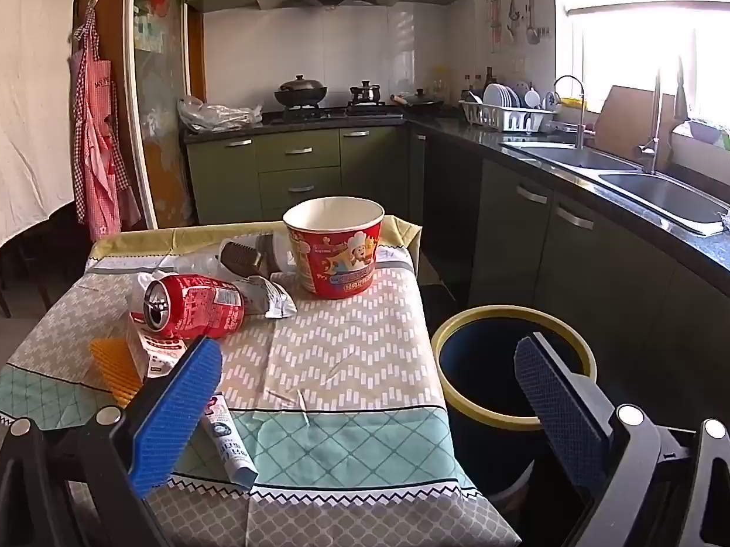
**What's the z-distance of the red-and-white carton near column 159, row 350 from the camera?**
303 millimeters

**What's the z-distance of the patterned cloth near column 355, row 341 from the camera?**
409 millimeters

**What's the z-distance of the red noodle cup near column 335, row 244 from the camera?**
443 millimeters

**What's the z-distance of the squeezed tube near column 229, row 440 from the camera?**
246 millimeters

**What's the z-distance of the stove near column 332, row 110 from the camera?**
2069 millimeters

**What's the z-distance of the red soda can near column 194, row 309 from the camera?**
347 millimeters

